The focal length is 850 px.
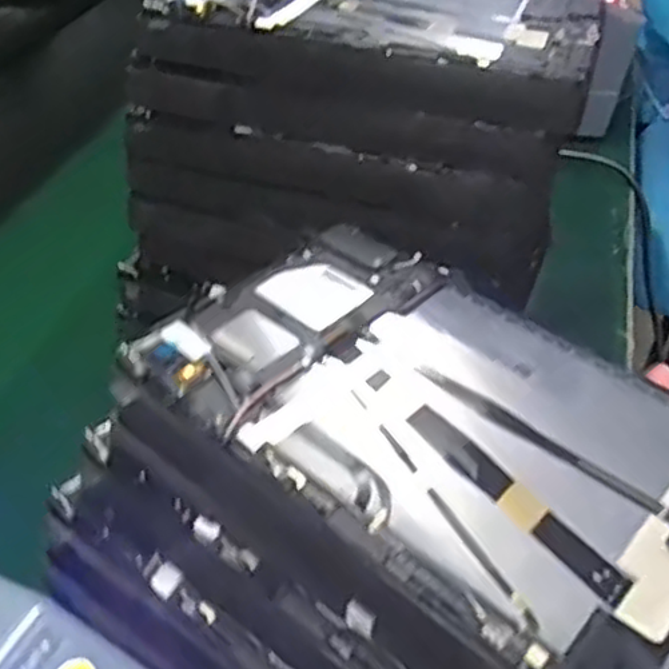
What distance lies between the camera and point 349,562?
11.24 inches

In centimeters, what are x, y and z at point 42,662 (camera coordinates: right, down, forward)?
(-9.2, 10.3, 26.9)

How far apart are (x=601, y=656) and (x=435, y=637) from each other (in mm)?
48

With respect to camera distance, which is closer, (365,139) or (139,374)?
(139,374)

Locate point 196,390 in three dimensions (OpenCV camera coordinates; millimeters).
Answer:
(-54, 22, 329)

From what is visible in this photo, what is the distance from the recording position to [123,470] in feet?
1.176

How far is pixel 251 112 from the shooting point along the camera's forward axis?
0.458 metres

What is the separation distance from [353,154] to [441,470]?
0.201 m

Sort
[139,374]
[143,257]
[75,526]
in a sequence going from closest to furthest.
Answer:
[139,374] → [75,526] → [143,257]

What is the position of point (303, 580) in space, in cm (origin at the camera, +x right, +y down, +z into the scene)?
(-1.2, 8.8, 31.1)

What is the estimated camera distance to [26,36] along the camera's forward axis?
116.9 cm

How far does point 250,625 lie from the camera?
33.2cm

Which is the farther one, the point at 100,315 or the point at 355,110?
the point at 100,315

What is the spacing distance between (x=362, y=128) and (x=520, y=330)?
144mm

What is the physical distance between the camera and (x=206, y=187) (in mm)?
491

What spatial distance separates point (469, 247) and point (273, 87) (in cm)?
13.7

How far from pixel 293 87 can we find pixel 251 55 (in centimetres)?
2.8

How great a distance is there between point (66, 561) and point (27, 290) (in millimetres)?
311

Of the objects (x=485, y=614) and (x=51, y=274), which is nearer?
(x=485, y=614)

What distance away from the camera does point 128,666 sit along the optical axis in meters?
0.279

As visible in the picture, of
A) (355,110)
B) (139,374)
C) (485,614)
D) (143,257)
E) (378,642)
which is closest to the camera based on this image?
(485,614)

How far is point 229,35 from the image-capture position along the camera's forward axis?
1.444ft

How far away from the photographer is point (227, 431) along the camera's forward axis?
31.1 cm
